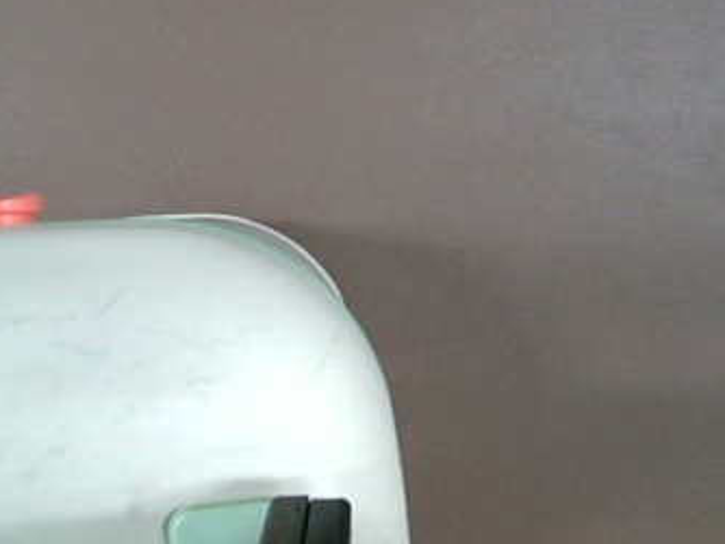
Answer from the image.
Is the button near (220,538) nearer to the camera than point (489,508), or the other way round? Tell me briefly.
Answer: The closer one is the button near (220,538).
Quick one: depth of point (278,228) in centimeters? Tell me briefly.
Answer: 35.0 cm from the camera.
Report the depth value at point (374,27). Report lengths in centimeters. Tell me briefly.
Answer: About 34.4 cm.
Depth estimate for point (72,131), please. Report lengths in centimeters. Tell me briefly.
Answer: Maybe 34.0 cm.
depth of point (107,170)
Report lengths in centimeters. Tell me briefly.
Answer: Somewhere near 34.3 cm.
Could you tell me how far apart point (107,170) and the button near (220,538) really are in centimeters? Tell me briefly.
Answer: approx 20.8 cm
Depth to point (658,120), please. Report lengths in centimeters. Tell me briefly.
Answer: 35.6 cm from the camera.
